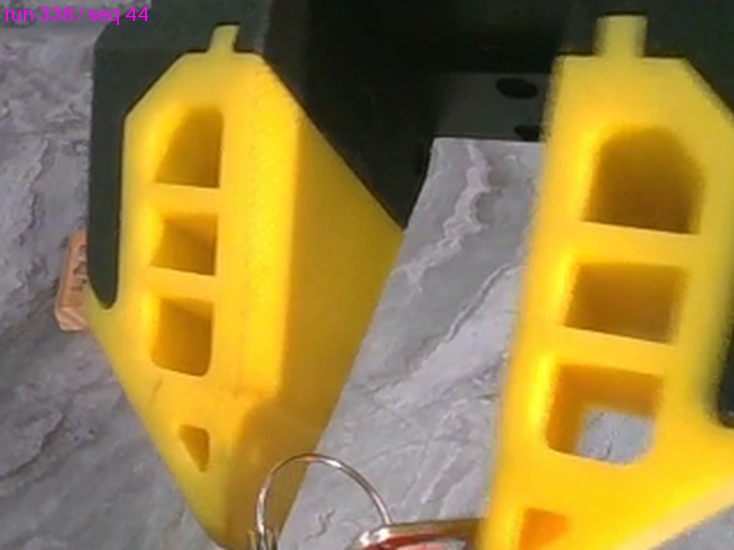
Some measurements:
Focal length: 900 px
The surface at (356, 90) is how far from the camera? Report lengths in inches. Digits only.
5.3
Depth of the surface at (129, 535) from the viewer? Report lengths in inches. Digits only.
12.9
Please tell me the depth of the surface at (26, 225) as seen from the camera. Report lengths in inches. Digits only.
18.8
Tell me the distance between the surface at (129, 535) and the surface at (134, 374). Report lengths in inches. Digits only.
9.3
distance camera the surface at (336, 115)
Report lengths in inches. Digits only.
5.1
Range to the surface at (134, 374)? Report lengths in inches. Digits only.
4.5
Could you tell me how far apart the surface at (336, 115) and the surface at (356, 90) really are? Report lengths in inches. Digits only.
0.3
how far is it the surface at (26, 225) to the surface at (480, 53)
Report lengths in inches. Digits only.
15.6
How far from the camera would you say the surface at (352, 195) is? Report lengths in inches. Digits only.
5.4
